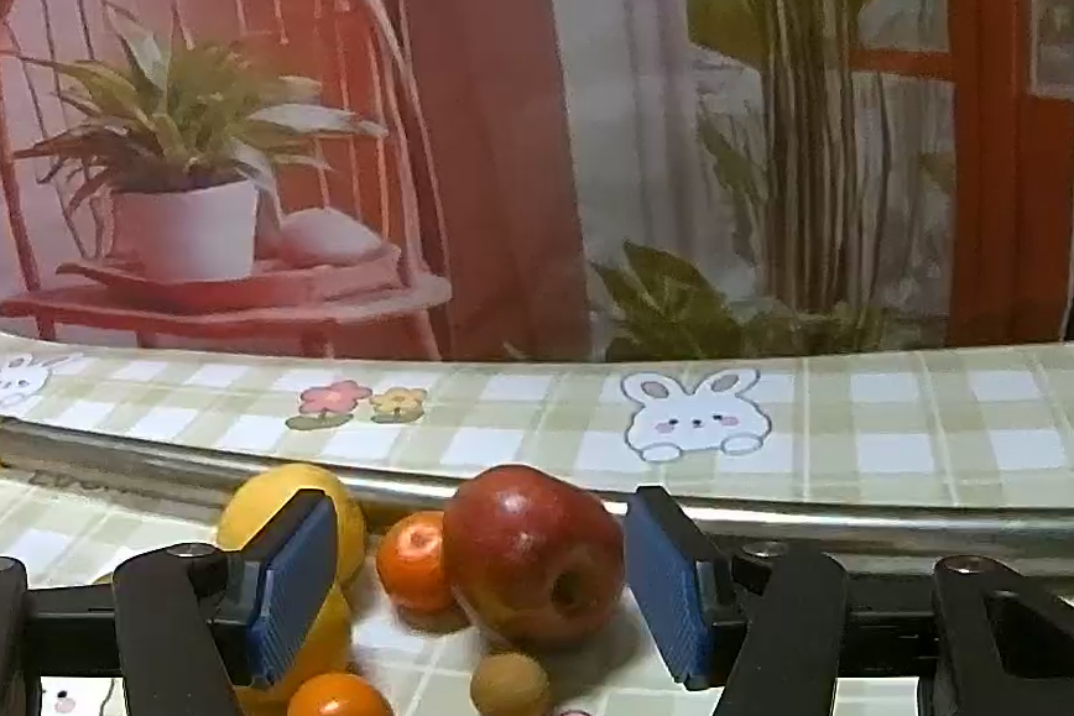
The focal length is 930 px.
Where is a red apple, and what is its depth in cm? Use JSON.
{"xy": [533, 550], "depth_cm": 29.8}
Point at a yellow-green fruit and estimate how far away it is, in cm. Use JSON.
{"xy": [506, 690], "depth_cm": 28.7}
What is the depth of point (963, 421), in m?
0.408
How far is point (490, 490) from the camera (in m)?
0.314
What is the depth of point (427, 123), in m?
0.696
